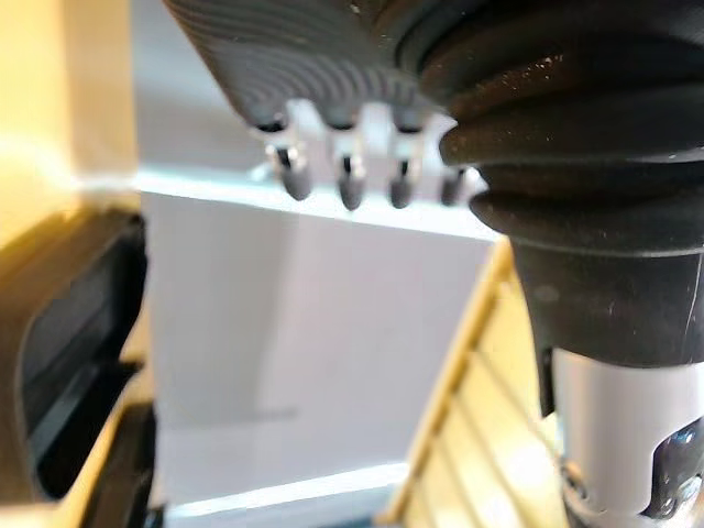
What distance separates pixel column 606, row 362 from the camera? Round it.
8 centimeters.
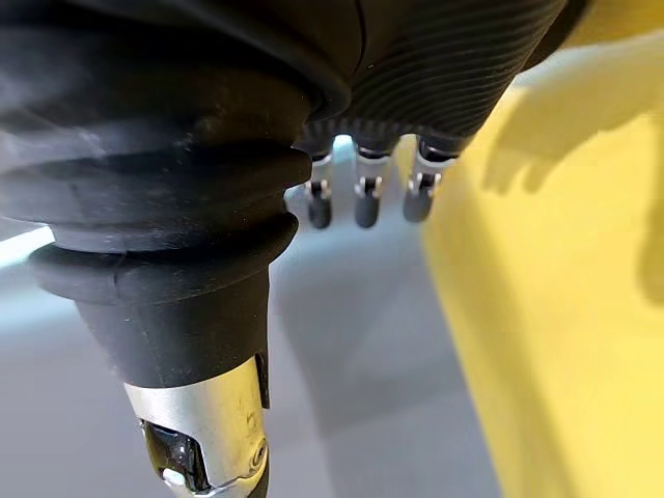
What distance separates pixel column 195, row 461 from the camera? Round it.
9 centimeters.
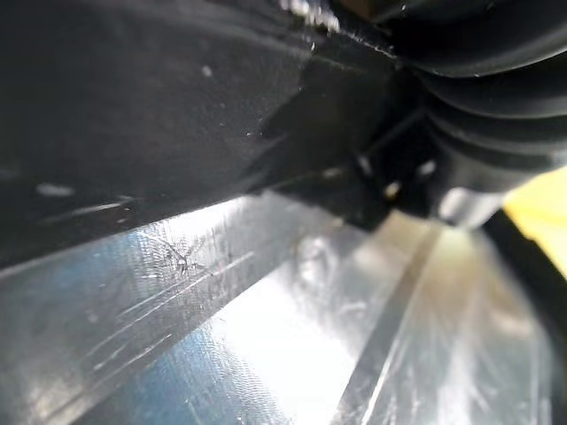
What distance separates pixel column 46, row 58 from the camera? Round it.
3 centimeters.
